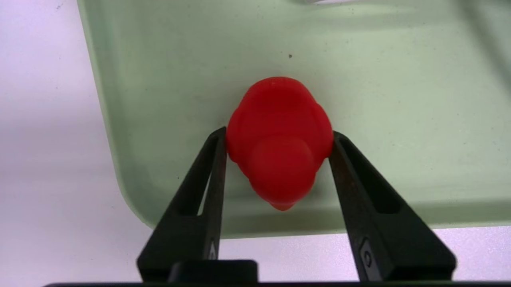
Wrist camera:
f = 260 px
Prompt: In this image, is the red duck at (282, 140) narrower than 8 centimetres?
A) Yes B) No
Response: A

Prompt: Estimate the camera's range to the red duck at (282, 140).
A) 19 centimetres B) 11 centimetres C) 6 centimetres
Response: B

